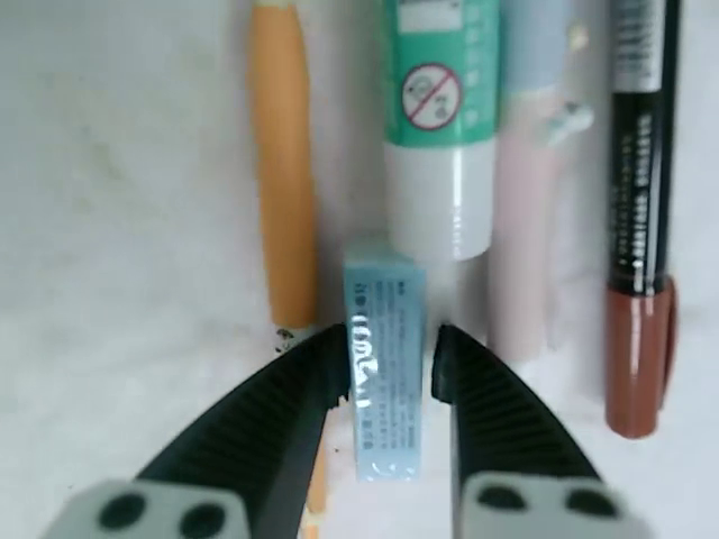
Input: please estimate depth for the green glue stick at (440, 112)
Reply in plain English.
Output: Around 10.7 cm.
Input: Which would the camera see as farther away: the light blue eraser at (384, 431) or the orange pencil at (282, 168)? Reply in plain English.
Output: The light blue eraser sits farther back.
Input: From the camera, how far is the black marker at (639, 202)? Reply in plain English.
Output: That's 12.7 cm.
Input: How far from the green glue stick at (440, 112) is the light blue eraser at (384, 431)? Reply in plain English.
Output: Around 9.2 cm.
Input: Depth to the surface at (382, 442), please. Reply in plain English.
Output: Close to 15.2 cm.
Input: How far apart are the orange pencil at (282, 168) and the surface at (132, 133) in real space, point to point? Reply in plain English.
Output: Best guess: 4.0 cm.
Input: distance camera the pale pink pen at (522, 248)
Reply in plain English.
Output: That's 13.3 cm.
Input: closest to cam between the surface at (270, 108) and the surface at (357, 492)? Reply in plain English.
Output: The surface at (270, 108) is nearer.
